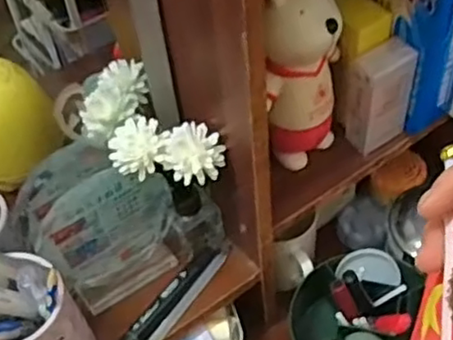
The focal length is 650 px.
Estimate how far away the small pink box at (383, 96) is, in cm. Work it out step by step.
Endpoints: (388, 39), (367, 155)
Real span ≈ 10.8 cm
Span in the image = sqrt((388 - 367)^2 + (155 - 39)^2) = 118 px
Depth = focal length * real span / span in the image = 650 * 10.8 / 118 = 59.5 cm
